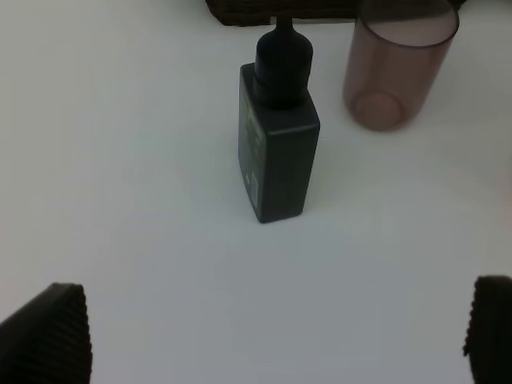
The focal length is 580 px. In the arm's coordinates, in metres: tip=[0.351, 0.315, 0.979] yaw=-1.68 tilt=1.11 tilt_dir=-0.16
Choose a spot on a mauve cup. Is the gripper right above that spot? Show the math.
Mauve cup: pixel (406, 22)
Where the gripper would land: below the image
Gap right in the image ≈ 0.114 m
Gap up in the image ≈ 0.281 m
Image right, in the arm's axes = (cos(yaw), sin(yaw)) = (cos(-1.68), sin(-1.68)) = (-0.109, -0.994)
Image up, in the arm's axes = (-sin(yaw), cos(yaw)) = (0.994, -0.109)
Move = gap right * image right + gap up * image up = 0.114 * (-0.109, -0.994) + 0.281 * (0.994, -0.109) = (0.267, -0.144) m
New position = tip + move = (0.351, 0.315) + (0.267, -0.144) = (0.618, 0.171) m
Distance to move = sqrt(0.267^2 + (-0.144)^2) = 0.303 m
Lined up (within 0.02 m)? 0.303 >= 0.02, so no
